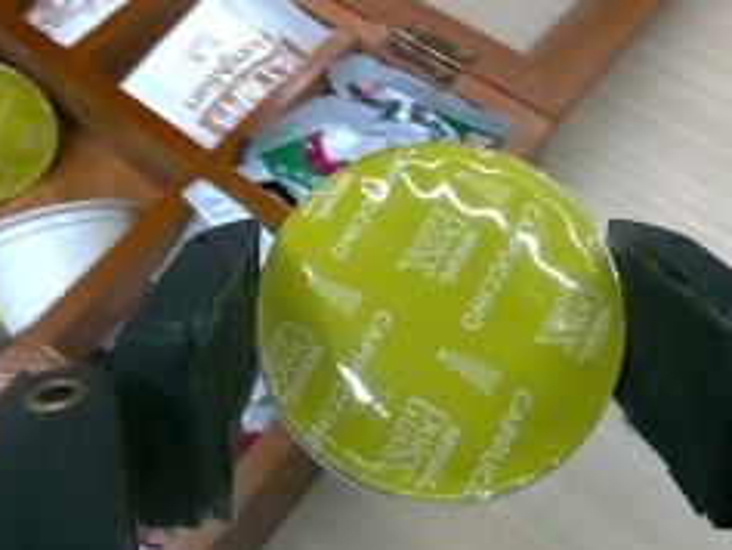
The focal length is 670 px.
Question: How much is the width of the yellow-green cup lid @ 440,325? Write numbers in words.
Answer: Five centimetres

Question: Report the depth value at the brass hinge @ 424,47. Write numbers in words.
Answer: Twenty centimetres

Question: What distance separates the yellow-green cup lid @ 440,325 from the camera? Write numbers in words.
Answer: Eight centimetres

